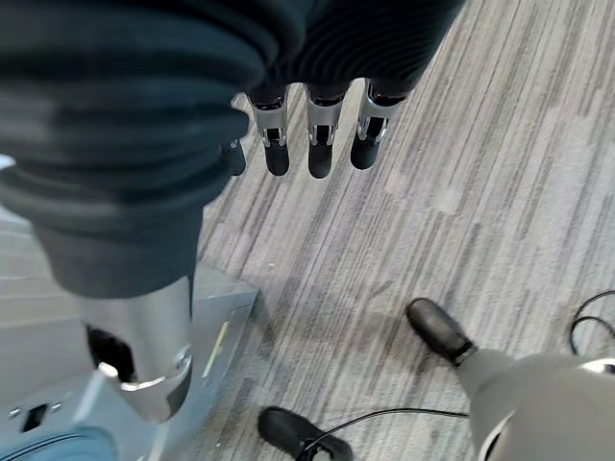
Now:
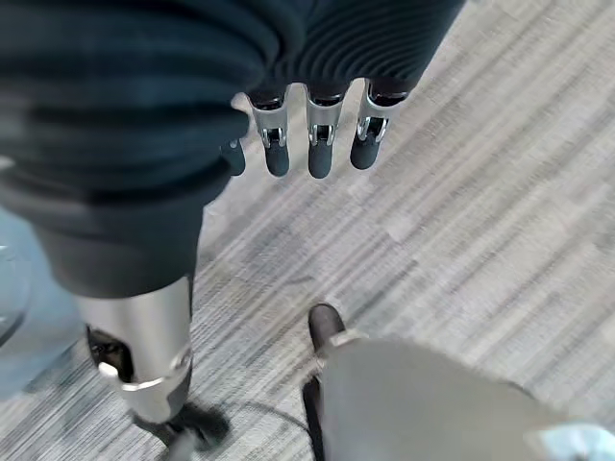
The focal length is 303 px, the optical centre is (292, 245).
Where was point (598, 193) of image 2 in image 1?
[597, 98]
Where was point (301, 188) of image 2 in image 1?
[343, 206]
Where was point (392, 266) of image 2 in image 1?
[459, 238]
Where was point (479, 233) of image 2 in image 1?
[520, 175]
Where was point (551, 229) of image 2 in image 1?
[576, 145]
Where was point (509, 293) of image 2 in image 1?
[571, 215]
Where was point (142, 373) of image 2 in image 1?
on the gripper
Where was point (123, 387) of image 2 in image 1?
on the gripper
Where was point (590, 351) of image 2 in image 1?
out of view
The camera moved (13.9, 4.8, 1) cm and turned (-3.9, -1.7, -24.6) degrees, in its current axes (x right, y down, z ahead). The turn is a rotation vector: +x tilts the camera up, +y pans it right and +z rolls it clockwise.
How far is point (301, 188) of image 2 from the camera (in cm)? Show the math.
Match in image 1: (343, 206)
Lens distortion: small
With the camera's turn undone = (343, 206) rotated by (3.9, 1.7, 24.6) degrees = (369, 212)
Parallax in x = 369 - 301 = 68 px
Pixels from centre = 369 - 292 = 77 px
Depth = (focal length * move right - pixels from centre * move ahead) / parallax = (303 * 13.9 - 77 * 1) / 68 = (4211.7 - 77) / 68 = 4134.7 / 68 = 60.8 cm
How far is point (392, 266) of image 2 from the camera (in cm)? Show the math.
Match in image 1: (459, 238)
Lens distortion: small
With the camera's turn undone = (459, 238) rotated by (3.9, 1.7, 24.6) degrees = (462, 291)
Parallax in x = 462 - 392 = 70 px
Pixels from centre = 462 - 292 = 170 px
Depth = (focal length * move right - pixels from centre * move ahead) / parallax = (303 * 13.9 - 170 * 1) / 70 = (4211.7 - 170) / 70 = 4041.7 / 70 = 57.7 cm
